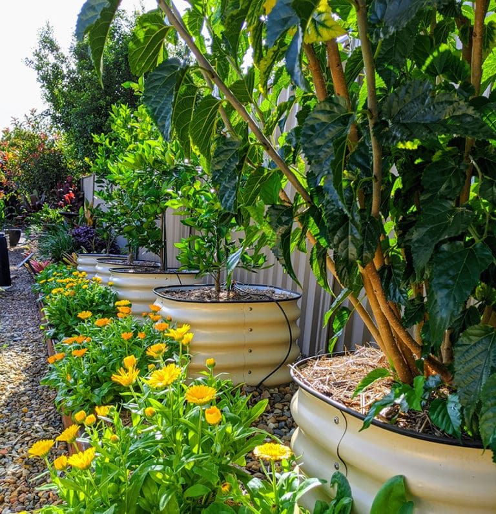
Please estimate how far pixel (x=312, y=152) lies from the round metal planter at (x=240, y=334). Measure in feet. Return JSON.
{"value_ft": 6.9}
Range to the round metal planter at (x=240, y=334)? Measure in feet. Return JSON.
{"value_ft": 11.6}
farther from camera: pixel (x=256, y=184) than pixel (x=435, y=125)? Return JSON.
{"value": true}
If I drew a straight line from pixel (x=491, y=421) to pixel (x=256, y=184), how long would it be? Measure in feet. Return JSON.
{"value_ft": 2.8}
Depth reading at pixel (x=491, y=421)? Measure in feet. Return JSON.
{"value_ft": 5.3}
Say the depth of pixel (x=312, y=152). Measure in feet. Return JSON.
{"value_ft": 5.1}
